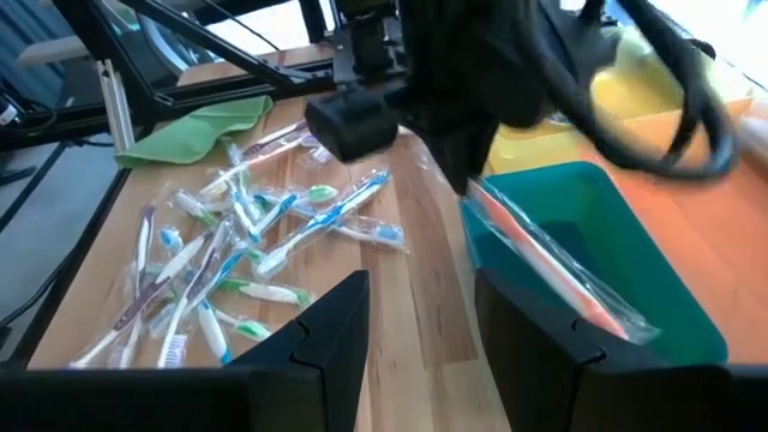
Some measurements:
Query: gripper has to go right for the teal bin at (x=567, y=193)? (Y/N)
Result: Y
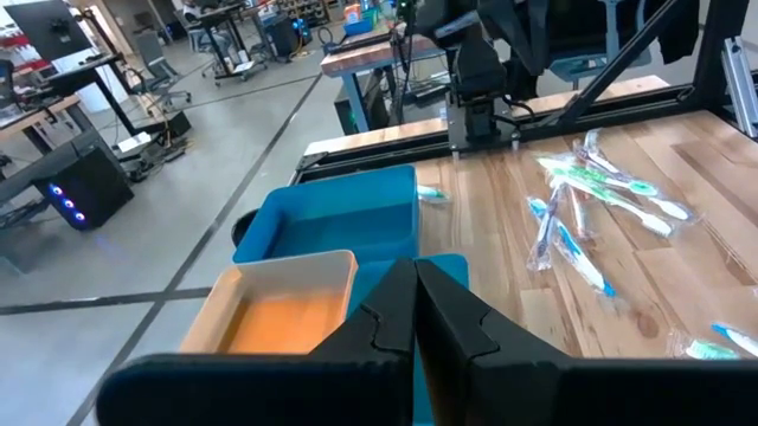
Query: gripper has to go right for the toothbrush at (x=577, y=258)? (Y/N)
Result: Y
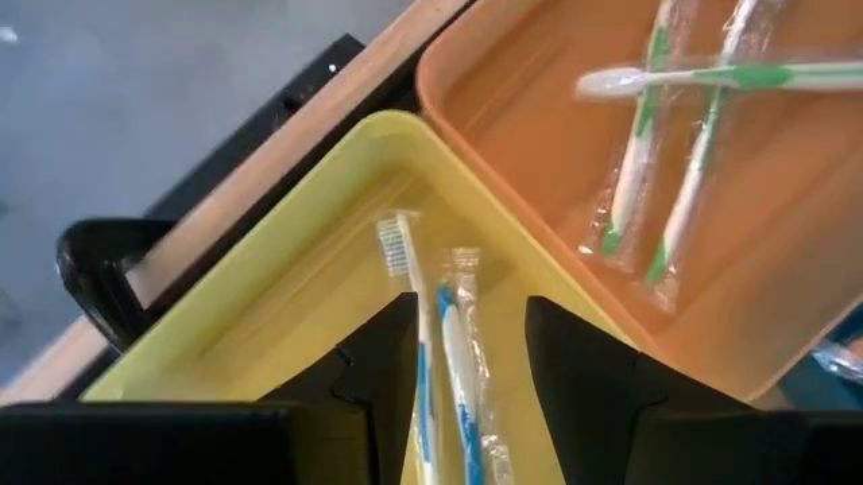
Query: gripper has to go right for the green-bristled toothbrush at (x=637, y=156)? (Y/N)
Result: Y
